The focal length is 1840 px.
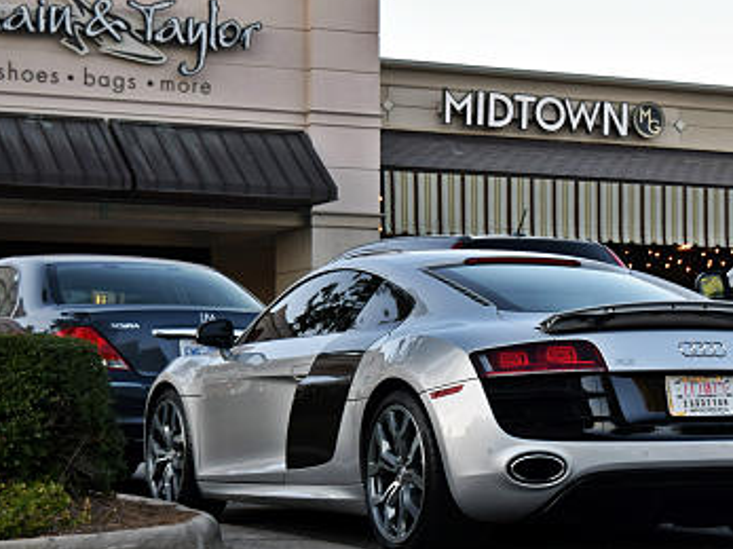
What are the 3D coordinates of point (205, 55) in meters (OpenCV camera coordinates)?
(-2.25, -3.07, 26.00)

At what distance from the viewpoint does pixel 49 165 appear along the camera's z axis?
2419cm

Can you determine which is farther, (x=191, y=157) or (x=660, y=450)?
(x=191, y=157)

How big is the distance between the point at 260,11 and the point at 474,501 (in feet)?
65.0

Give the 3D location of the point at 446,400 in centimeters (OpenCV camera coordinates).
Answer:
(32, 50, 726)

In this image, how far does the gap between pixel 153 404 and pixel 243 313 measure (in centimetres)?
122

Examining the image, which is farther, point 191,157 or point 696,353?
point 191,157

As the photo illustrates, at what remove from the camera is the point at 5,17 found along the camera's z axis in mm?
24938

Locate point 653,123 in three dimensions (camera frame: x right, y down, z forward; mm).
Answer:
(4519, -2378, 28763)

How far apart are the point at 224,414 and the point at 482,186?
18243 mm

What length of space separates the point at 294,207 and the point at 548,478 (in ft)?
62.9

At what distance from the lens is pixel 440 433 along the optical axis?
727 cm

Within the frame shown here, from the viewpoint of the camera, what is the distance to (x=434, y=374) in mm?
7360

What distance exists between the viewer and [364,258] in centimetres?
888

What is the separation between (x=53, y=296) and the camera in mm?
11367

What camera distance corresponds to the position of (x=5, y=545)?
6658 millimetres

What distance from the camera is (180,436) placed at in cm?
978

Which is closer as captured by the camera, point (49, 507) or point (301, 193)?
point (49, 507)

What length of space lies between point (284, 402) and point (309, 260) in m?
17.5

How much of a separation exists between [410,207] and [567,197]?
2.39 m

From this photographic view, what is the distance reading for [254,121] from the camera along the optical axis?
26.2m
